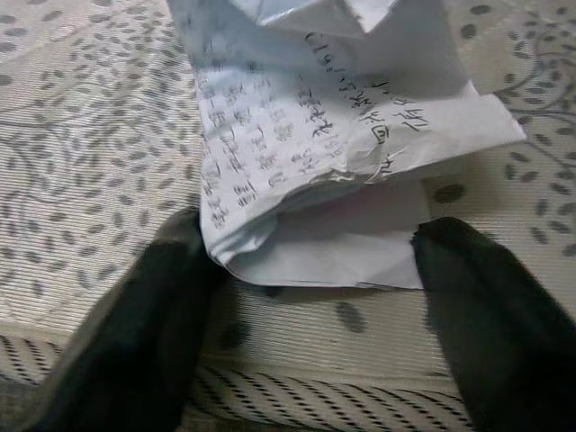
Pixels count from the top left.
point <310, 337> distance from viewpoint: 8.5 centimetres
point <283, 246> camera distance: 9.2 centimetres
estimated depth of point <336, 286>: 9.7 centimetres
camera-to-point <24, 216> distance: 10.1 centimetres
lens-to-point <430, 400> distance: 8.0 centimetres
